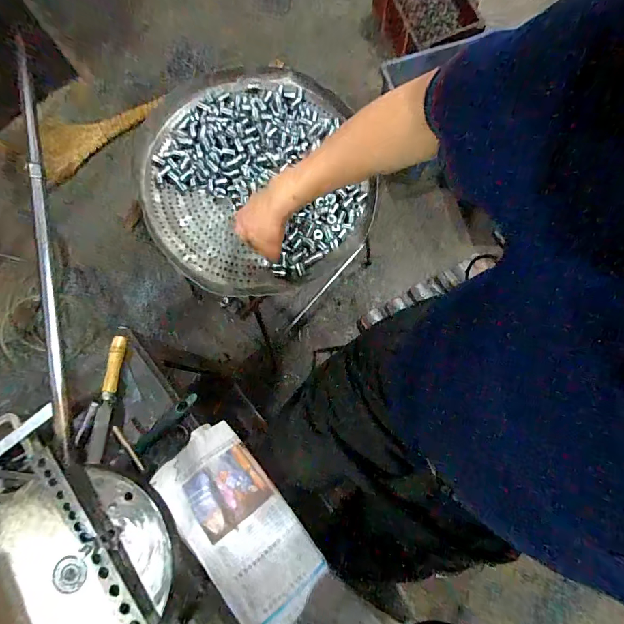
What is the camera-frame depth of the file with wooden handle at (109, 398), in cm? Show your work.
Edges: (124, 332), (92, 465)
Actual size across the view ≈ 18.3 cm
Size in the image = √((124 − 92)² + (465 − 332)²) = 137 px
Focal length ≈ 390 px
Depth = focal length × actual size ÷ size in the image = 390 × 18.3 ÷ 137 = 52.1 cm
